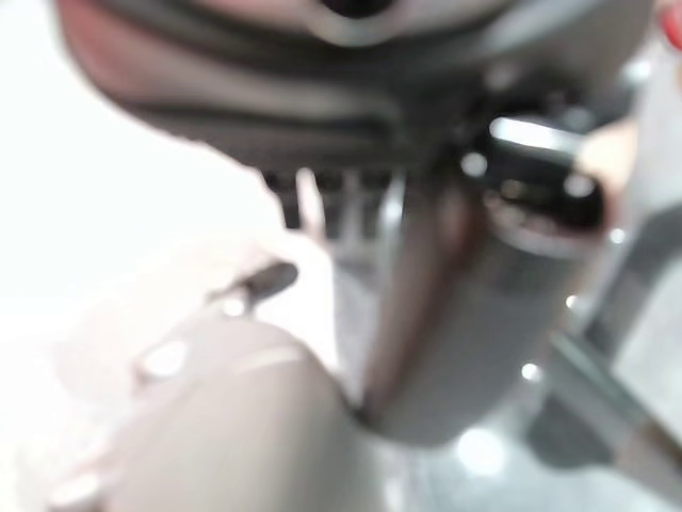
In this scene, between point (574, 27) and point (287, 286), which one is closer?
point (574, 27)

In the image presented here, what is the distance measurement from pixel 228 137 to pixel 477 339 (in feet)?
0.192

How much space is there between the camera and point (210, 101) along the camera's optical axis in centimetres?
4.7

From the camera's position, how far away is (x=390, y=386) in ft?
0.295

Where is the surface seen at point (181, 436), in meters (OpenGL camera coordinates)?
(-0.060, -0.058, -0.111)

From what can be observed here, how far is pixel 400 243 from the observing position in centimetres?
7.6

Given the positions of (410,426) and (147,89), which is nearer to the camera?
(147,89)

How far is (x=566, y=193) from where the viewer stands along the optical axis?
1.95 inches

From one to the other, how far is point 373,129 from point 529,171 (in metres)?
0.025

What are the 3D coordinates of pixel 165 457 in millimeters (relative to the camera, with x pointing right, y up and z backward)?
(-63, -63, -107)

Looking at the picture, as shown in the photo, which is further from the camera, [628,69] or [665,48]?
[665,48]

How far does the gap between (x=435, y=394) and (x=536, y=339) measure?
2.8 centimetres

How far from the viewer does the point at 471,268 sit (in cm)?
5.3

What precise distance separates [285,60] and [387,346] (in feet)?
0.225

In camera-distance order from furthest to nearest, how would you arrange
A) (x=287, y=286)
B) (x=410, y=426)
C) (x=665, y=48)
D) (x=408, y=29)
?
(x=287, y=286), (x=665, y=48), (x=410, y=426), (x=408, y=29)

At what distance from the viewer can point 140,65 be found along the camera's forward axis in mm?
42

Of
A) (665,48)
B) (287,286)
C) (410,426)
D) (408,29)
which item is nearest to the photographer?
(408,29)

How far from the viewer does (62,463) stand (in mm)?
470

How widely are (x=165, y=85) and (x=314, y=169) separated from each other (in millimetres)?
29

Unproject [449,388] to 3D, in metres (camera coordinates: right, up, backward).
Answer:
(0.021, -0.027, -0.073)

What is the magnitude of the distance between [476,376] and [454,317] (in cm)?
1.5

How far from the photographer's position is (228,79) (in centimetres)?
4.3

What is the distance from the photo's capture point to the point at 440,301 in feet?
0.207
